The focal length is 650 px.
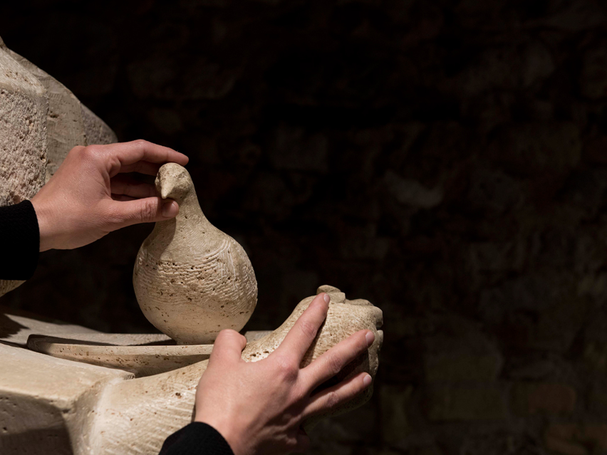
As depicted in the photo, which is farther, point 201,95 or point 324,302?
point 201,95

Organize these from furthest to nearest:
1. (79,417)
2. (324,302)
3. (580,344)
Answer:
1. (580,344)
2. (324,302)
3. (79,417)

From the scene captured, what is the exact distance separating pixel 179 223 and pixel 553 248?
1.61 m

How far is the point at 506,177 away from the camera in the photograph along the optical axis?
2196mm

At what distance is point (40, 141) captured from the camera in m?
1.03

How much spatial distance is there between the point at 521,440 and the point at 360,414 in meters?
0.56

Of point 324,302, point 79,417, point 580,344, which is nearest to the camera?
point 79,417

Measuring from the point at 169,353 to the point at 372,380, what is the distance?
0.97 feet

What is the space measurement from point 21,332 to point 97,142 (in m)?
0.39

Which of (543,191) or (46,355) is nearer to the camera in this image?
(46,355)

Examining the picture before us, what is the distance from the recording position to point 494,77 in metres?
2.20

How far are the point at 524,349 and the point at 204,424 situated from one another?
1719 millimetres

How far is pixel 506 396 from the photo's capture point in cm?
221

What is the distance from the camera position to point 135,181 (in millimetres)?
1099

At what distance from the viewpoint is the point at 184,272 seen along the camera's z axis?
95cm

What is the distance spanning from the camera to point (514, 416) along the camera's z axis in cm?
220

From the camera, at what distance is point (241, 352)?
0.85 metres

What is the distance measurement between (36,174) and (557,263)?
174 cm

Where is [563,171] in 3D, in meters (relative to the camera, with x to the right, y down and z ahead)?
(0.89, -0.19, 2.20)

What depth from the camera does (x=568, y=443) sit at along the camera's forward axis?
2163 millimetres

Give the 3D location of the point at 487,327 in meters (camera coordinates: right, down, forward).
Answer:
(0.63, 0.34, 2.21)

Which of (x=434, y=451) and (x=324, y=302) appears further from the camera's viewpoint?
(x=434, y=451)

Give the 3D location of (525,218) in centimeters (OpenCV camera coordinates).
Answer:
(76, -3, 220)
